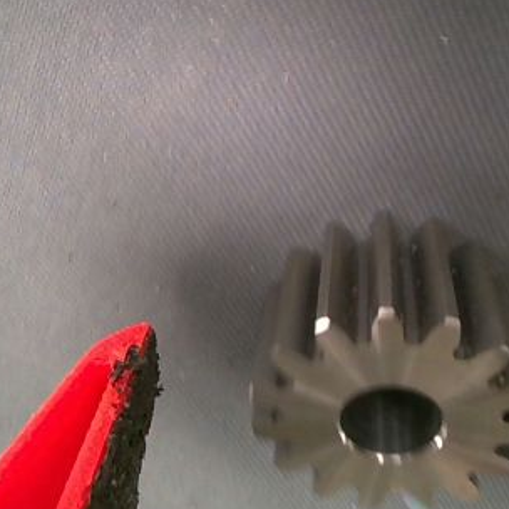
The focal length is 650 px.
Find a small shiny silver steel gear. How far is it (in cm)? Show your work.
Location: (395, 387)
Opposite edges: (377, 217), (401, 492)
Size in pixels = √((401 − 377)² + (492 − 217)²) = 276 px
Physical size ≈ 4.0 cm
Depth = focal length × physical size ÷ size in pixels = 650 × 4.0 ÷ 276 = 9.4 cm
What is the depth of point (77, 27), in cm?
9.2
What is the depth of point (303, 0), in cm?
8.7
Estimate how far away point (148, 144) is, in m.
0.10
